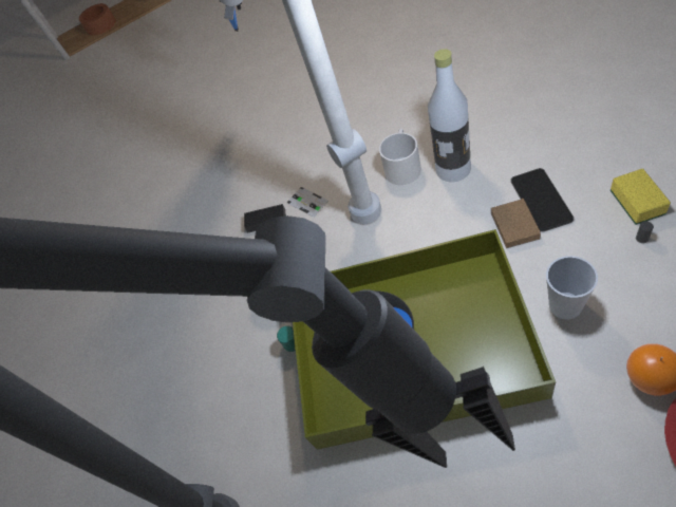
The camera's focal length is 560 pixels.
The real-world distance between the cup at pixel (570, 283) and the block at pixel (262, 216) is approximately 65 cm.
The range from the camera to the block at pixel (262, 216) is 125 cm.
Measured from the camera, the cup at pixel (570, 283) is 98 cm away.
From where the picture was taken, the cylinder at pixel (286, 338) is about 104 cm away.
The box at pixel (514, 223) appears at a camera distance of 109 cm.
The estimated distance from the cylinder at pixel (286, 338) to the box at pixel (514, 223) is 49 cm.
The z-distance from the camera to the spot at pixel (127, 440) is 105 cm.
